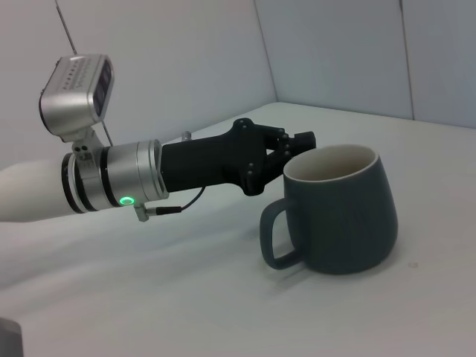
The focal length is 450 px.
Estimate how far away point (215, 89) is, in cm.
94.9
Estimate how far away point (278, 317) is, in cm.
34.9
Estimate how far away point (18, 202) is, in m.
0.414
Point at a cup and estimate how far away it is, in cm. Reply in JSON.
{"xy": [338, 204], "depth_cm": 35.2}
